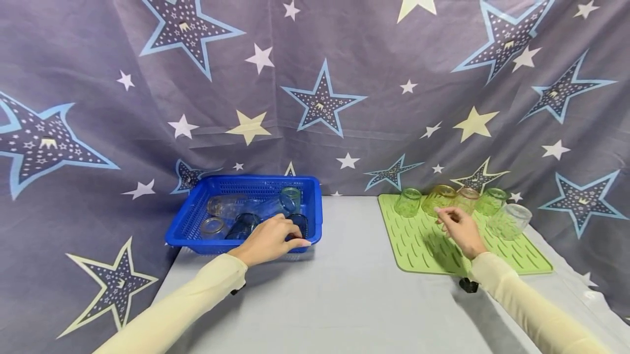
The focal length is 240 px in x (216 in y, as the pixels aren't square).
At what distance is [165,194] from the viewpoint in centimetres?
55.5

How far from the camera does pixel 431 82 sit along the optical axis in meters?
0.506

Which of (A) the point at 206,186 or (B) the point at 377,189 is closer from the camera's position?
(A) the point at 206,186

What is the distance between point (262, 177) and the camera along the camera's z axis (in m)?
0.740

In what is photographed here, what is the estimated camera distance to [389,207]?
77.5cm

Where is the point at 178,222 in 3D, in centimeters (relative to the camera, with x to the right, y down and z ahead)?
(-33.6, 11.7, 55.8)

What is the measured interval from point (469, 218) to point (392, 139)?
0.903 ft

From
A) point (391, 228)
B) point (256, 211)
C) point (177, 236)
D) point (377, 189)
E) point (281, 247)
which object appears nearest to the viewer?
point (281, 247)

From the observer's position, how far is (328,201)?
0.801m

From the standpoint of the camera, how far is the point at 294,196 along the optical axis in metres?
0.700

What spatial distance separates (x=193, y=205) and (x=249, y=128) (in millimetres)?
275

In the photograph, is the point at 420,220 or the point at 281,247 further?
the point at 420,220

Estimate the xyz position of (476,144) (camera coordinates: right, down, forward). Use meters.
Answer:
(0.440, -0.104, 0.686)

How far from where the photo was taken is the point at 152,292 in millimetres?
528

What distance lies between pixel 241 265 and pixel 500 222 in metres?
0.731

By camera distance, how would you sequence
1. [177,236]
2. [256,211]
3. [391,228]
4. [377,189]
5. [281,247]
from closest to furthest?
[281,247]
[177,236]
[256,211]
[391,228]
[377,189]

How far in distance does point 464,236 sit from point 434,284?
154mm

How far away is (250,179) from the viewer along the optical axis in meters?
0.733

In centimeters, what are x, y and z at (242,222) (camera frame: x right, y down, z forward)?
(-21.2, 13.3, 63.5)

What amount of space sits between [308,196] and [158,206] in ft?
1.264

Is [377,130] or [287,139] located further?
[287,139]

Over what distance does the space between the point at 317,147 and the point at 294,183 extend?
6.09 inches

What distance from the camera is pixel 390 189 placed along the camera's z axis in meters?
0.820
